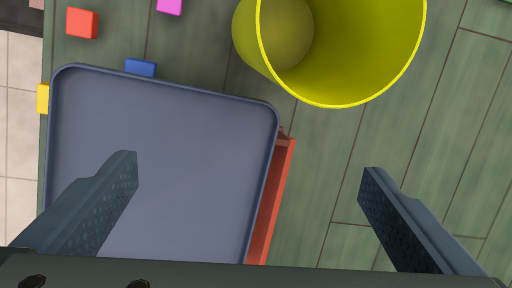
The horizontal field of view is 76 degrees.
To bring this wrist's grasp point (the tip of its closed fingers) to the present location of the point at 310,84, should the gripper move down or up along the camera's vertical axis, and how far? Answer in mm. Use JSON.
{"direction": "up", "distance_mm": 67}

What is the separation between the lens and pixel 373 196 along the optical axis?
14.7 centimetres

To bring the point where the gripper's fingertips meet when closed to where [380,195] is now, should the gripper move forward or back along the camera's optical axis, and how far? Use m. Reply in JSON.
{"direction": "back", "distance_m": 0.023}

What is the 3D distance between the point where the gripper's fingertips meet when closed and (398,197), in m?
0.068

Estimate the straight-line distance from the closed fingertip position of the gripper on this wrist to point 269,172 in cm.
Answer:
20.2

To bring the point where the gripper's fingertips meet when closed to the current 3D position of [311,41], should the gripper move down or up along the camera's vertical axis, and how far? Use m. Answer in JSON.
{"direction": "up", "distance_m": 0.132}

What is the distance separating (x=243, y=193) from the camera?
1.124 ft

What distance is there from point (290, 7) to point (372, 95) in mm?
193

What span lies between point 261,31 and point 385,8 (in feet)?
0.509

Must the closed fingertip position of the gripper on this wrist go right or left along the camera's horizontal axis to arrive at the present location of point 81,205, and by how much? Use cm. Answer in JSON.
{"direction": "left", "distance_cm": 5.7}

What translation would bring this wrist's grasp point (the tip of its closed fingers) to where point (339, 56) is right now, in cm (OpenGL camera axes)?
(7.7, 9.4, -12.9)

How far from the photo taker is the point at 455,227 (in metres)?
0.499

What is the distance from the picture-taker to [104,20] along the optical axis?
336 millimetres

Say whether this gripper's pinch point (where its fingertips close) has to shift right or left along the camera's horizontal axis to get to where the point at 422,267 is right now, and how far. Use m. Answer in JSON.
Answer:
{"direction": "right", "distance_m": 0.056}

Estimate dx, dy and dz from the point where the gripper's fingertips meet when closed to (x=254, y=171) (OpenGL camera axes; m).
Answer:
(0.001, -0.012, -0.174)

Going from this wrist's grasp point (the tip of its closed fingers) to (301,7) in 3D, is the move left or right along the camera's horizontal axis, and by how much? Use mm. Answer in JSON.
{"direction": "right", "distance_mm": 52}

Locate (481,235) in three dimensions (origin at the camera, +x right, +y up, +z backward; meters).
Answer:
(0.355, -0.144, -0.513)

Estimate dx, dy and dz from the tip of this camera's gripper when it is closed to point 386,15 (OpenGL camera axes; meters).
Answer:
(0.095, 0.107, -0.068)

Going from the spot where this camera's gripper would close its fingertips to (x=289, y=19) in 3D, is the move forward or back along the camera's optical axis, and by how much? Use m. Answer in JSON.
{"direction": "forward", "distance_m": 0.195}

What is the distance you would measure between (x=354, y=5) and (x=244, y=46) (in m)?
0.097
